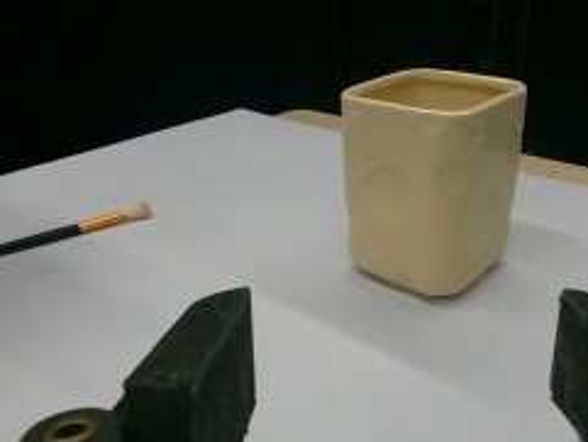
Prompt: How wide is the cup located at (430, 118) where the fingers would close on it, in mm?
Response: about 97 millimeters

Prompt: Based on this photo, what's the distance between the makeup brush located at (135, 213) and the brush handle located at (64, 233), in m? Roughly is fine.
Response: about 0.05 meters

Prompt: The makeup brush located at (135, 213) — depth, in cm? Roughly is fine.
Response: about 42 centimeters

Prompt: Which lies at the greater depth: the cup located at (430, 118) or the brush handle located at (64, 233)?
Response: the brush handle

